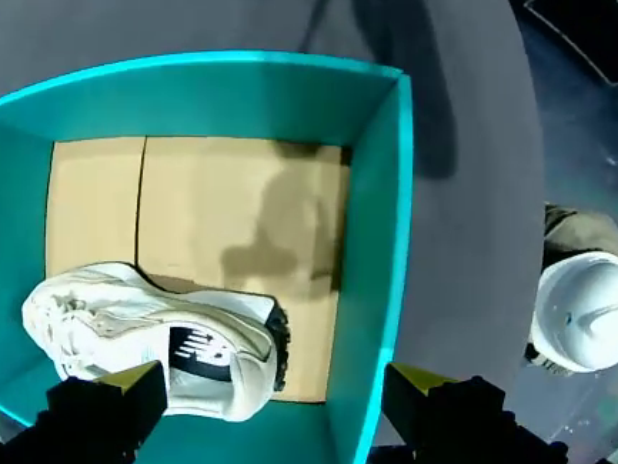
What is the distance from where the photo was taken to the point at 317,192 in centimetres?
29.6

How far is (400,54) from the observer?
30.7 centimetres

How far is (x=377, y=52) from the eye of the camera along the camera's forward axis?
0.998 ft

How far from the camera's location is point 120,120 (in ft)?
0.766

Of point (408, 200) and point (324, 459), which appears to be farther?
point (324, 459)

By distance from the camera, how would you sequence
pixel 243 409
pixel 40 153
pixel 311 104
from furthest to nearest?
pixel 40 153 → pixel 311 104 → pixel 243 409

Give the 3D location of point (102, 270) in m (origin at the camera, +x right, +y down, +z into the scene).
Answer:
(-0.209, 0.035, 0.253)

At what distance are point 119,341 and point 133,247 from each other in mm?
135

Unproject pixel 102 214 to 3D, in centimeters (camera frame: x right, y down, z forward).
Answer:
(-22.7, -2.4, 27.7)

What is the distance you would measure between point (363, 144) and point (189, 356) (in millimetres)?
242

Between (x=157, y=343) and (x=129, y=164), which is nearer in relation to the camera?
(x=157, y=343)

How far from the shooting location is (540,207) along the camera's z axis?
32.3 centimetres

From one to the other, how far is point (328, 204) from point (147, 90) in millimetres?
195

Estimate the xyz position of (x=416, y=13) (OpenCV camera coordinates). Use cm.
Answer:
(14.8, -29.6, 31.0)

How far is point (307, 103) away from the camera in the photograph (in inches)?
8.29

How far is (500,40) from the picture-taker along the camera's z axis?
1.050 feet

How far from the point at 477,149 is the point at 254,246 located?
281 mm

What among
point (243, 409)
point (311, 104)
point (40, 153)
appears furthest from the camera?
point (40, 153)

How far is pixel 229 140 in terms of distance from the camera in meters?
0.290

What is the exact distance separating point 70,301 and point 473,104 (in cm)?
49.3

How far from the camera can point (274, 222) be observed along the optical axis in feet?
0.961

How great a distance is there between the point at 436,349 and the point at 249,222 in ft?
0.829
